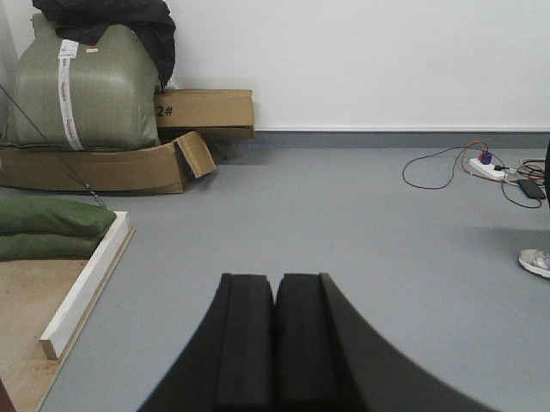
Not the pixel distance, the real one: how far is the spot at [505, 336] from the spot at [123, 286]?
1.23 metres
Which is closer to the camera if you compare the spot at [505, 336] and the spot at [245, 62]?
the spot at [505, 336]
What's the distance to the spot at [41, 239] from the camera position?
1.54 metres
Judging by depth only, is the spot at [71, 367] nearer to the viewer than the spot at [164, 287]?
yes
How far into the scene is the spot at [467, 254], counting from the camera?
1.64 metres
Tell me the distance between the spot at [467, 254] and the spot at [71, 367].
1.39 metres
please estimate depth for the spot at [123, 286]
1.48 metres
